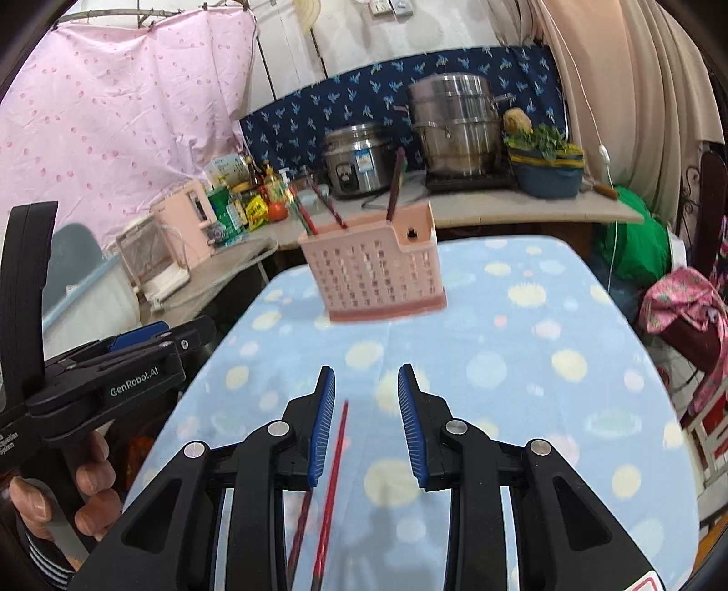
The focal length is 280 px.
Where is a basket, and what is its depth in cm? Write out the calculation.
Location: (377, 269)
Endpoints: (315, 280), (438, 254)
Size in the image = sqrt((438 - 315)^2 + (280 - 254)^2) = 126 px
Real size ≈ 17.9 cm
Depth = focal length * real size / size in the image = 280 * 17.9 / 126 = 39.8 cm
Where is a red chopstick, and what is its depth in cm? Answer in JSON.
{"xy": [330, 497], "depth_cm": 21.9}
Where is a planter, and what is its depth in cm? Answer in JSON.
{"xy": [547, 179], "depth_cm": 56.8}
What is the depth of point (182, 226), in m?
0.68
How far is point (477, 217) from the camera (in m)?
0.59
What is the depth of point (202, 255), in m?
0.75
